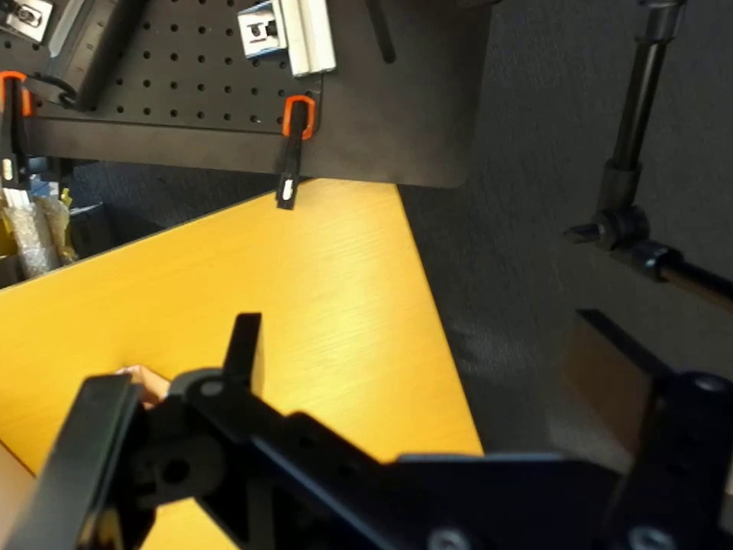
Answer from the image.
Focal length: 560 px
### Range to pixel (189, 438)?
0.4 ft

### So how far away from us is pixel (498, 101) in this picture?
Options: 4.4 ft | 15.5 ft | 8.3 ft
4.4 ft

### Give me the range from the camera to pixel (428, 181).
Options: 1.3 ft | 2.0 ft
2.0 ft

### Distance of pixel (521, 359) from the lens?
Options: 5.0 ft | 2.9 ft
5.0 ft

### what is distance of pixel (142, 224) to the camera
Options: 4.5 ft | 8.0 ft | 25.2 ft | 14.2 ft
4.5 ft

